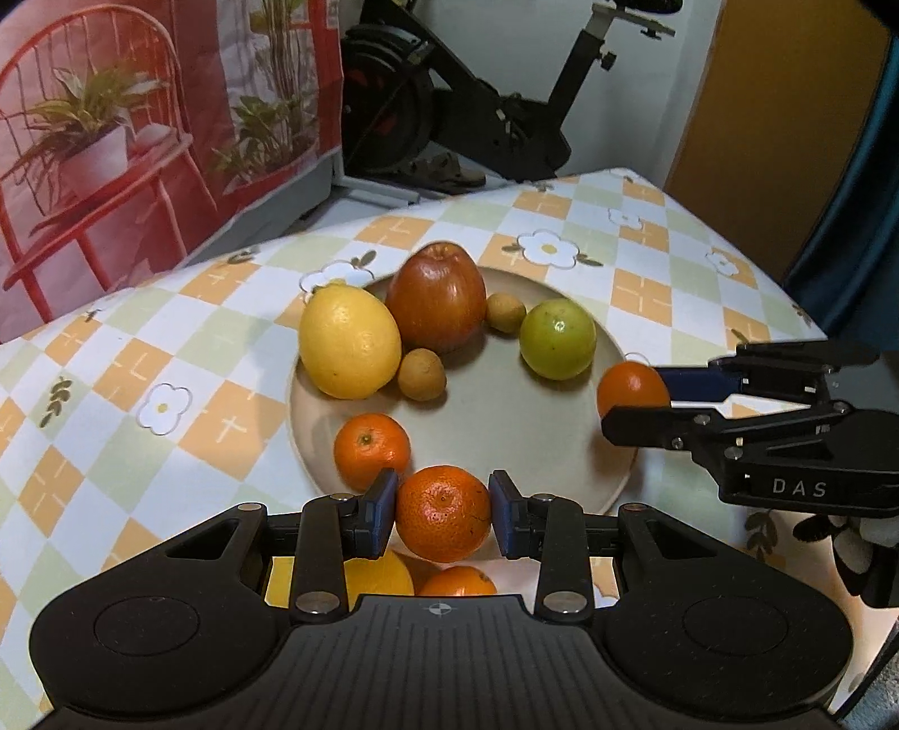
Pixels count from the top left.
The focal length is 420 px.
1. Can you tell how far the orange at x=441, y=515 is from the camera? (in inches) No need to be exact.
5 in.
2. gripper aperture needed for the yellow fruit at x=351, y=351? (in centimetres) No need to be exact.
My estimate is 5 cm.
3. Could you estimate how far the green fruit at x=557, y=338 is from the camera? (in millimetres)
Looks like 233 mm.
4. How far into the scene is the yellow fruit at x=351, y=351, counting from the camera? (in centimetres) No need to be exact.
It's about 21 cm away.
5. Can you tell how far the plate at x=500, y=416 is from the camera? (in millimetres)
240 mm from the camera.
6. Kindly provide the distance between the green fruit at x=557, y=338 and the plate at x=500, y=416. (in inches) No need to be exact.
Estimated: 2 in.
